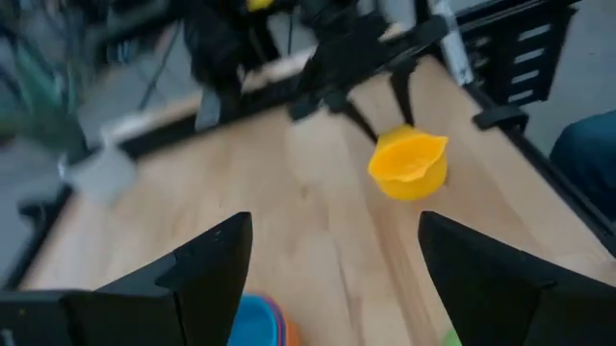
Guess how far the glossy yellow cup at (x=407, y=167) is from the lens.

0.300 m

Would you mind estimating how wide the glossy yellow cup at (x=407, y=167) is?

0.070 m

